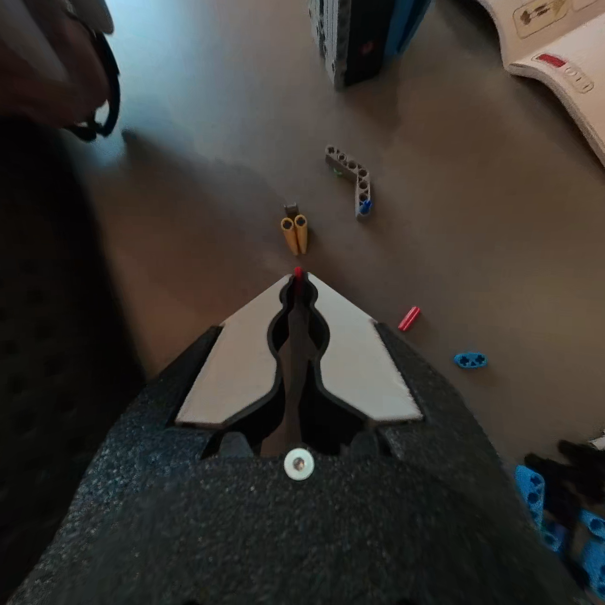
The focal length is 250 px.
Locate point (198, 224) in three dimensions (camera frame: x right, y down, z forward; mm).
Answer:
(-69, -52, 169)

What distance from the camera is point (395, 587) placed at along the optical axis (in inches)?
1.48

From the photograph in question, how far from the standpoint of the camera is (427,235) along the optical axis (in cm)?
15.4

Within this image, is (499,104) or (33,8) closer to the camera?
(33,8)

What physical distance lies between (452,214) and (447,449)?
142mm

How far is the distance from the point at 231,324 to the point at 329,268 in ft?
0.26

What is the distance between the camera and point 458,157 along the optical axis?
6.30 inches

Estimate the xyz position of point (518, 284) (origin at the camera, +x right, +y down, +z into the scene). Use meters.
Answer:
(0.122, -0.010, 0.144)

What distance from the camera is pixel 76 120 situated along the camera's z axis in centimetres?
14.7

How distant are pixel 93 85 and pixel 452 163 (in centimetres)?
20.8

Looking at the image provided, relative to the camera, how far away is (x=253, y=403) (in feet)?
0.22

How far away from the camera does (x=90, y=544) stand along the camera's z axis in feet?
0.14

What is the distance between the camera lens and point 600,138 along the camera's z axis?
14.5 centimetres

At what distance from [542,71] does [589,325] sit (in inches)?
5.95

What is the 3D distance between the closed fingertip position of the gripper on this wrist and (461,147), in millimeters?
132

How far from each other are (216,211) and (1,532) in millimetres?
201

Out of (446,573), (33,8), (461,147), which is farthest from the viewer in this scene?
(461,147)

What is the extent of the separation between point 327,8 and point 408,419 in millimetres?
218

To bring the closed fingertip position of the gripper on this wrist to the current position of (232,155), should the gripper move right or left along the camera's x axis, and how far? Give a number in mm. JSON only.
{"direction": "left", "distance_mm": 47}

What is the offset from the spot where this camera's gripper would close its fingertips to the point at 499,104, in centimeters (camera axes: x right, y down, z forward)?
(12.8, -11.2, 1.1)

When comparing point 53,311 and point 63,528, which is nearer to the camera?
point 63,528

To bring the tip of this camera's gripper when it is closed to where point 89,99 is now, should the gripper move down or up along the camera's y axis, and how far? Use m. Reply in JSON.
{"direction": "up", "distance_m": 0.096}

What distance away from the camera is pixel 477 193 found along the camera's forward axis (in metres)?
0.15

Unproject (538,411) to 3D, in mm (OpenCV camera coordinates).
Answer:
(123, 57, 132)

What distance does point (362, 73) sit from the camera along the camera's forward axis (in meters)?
0.17

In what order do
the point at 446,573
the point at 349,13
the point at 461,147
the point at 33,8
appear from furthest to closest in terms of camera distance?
the point at 461,147 > the point at 349,13 > the point at 33,8 > the point at 446,573
